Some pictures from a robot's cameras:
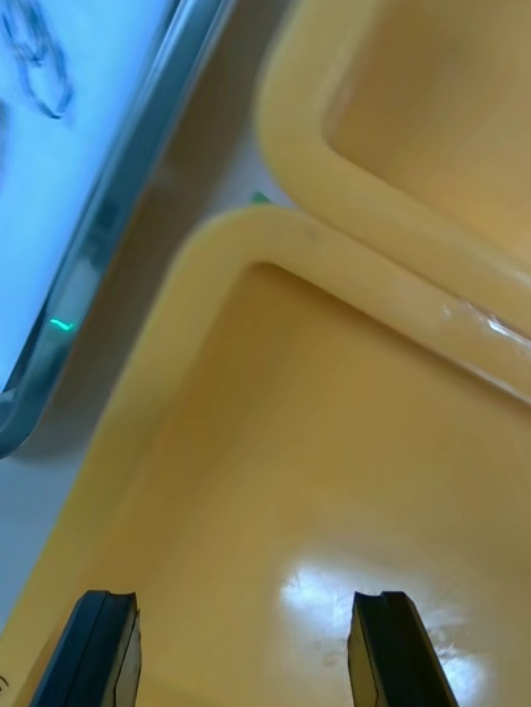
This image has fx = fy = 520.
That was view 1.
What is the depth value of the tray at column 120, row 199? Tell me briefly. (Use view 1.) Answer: Its depth is about 16.6 cm.
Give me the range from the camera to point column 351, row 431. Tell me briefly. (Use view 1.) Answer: Looks like 22.1 cm.
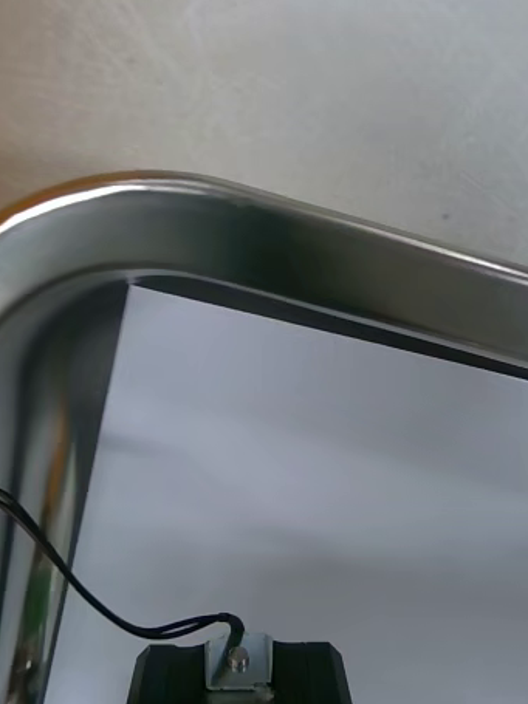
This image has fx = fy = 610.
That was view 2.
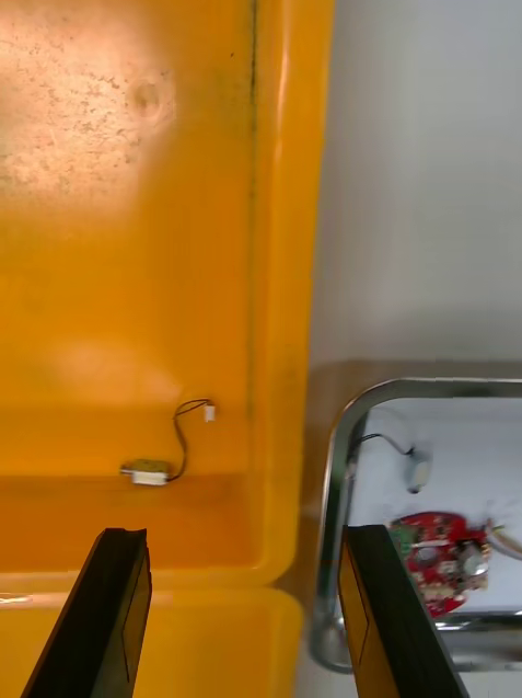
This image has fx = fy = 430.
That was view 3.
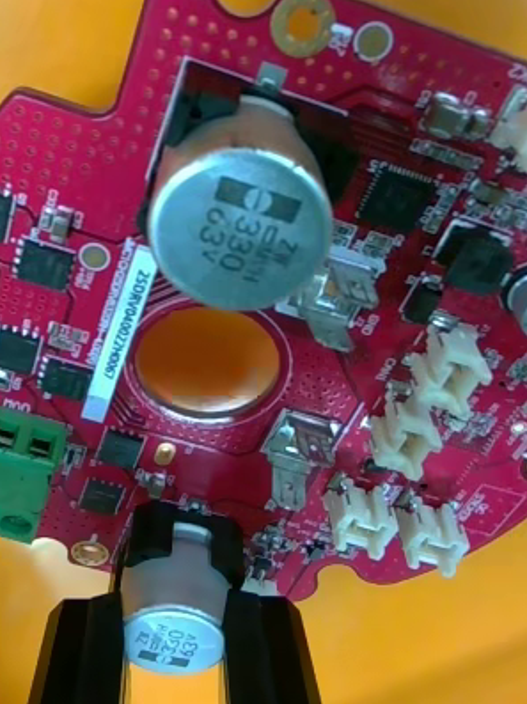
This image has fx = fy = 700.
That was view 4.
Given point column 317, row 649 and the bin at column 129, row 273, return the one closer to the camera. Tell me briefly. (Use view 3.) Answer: The nearer one is the bin at column 129, row 273.
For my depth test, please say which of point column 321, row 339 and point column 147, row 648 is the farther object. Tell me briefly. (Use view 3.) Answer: Point column 147, row 648 is farther.
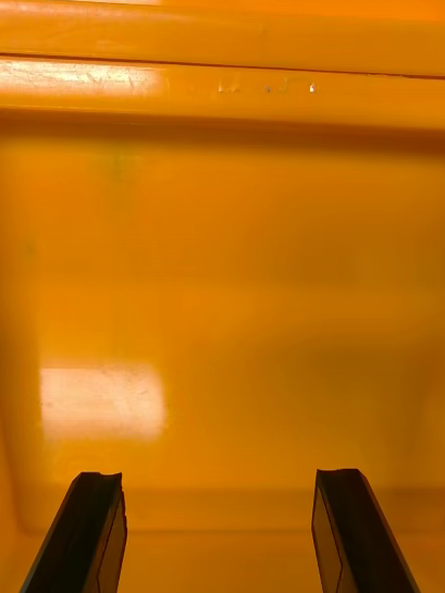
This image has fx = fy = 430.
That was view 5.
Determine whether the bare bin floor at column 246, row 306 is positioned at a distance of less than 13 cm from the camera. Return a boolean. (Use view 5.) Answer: false
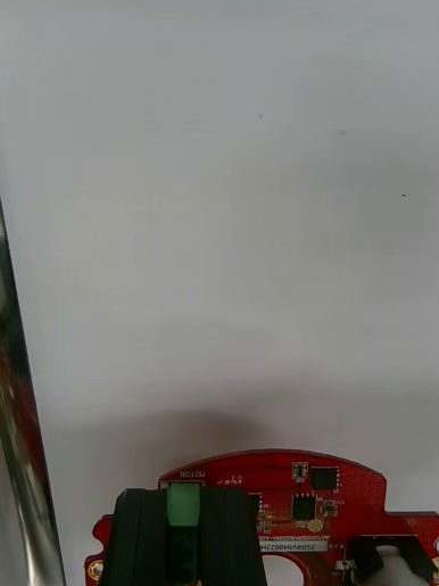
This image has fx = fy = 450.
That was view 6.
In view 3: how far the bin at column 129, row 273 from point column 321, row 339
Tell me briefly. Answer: ~11.1 cm
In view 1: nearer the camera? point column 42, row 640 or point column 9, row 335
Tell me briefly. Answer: That's point column 42, row 640.
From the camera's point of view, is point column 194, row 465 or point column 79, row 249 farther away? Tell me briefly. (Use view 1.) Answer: Point column 194, row 465 is further away.
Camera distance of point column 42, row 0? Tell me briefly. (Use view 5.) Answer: Its depth is about 12.4 cm.
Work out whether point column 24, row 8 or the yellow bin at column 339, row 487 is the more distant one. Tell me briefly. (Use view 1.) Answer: The yellow bin at column 339, row 487 is further.
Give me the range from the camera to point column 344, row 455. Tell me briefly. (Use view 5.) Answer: Somewhere near 27.7 cm.
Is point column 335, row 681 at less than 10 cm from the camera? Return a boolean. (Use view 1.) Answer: false
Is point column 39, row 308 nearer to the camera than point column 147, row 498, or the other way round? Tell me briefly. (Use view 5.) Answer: Should be point column 39, row 308.
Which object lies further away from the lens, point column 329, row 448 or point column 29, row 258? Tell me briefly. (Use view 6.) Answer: Point column 329, row 448, it's more distant.
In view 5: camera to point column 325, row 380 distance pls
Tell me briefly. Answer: About 25.5 cm.
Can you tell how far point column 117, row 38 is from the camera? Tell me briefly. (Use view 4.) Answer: Roughly 9.3 cm.
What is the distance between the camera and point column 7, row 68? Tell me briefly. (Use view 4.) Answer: Around 9.2 cm.
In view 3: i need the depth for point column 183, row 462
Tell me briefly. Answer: It's roughly 27.4 cm from the lens.
